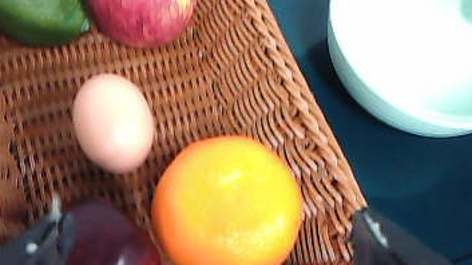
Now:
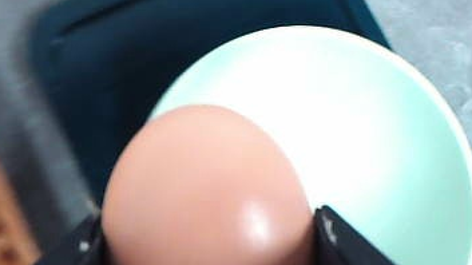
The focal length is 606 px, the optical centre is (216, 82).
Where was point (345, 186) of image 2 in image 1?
[445, 70]
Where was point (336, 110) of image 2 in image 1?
[440, 22]
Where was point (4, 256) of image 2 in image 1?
[262, 18]
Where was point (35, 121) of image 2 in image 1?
hidden
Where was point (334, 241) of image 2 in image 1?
on the gripper
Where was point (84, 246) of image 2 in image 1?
on the gripper
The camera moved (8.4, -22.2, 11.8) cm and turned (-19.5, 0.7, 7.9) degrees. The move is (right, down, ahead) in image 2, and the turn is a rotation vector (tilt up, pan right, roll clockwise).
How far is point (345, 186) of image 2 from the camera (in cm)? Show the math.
In image 1: (445, 70)
Lens distortion: small
With the camera's turn undone = (445, 70) rotated by (19.5, -0.7, -7.9) degrees = (435, -180)
Parallax in y = -180 − 186 = -366 px
Pixels from centre = -180 − 82 = -262 px
Depth = (focal length × move down − pixels from centre × move ahead) / parallax = (606 × (-22.2) − (-262) × 11.8) / (-366) = (-13453.2 − (-3091.6)) / (-366) = -10361.6 / (-366) = 28.3 cm
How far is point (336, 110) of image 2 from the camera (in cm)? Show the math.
In image 1: (440, 22)
Lens distortion: small
With the camera's turn undone = (440, 22) rotated by (19.5, -0.7, -7.9) degrees = (429, -236)
Parallax in y = -236 − 110 = -346 px
Pixels from centre = -236 − 82 = -318 px
Depth = (focal length × move down − pixels from centre × move ahead) / parallax = (606 × (-22.2) − (-318) × 11.8) / (-346) = (-13453.2 − (-3752.4)) / (-346) = -9700.8 / (-346) = 28.0 cm
